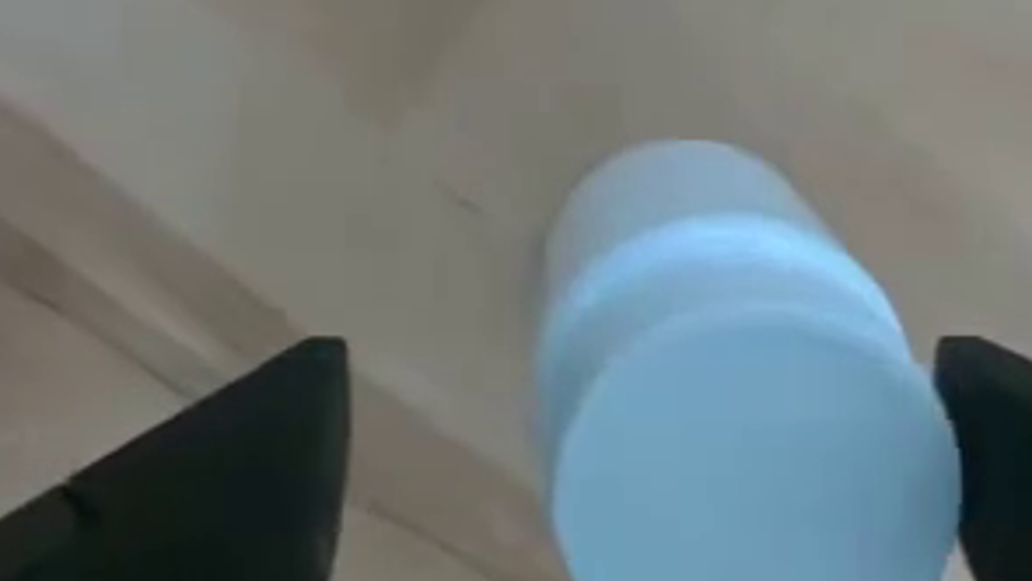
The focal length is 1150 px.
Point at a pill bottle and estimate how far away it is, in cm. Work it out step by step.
Location: (739, 421)
Edge pixels: (536, 413), (946, 413)
Size in pixels = 946 - 536 = 410 px
Real size ~ 3.4 cm
Distance = focal length * real size / size in pixels = 1150 * 3.4 / 410 = 9.5 cm
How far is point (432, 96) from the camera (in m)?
0.162
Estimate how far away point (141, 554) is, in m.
0.064
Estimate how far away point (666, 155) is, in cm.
15.4
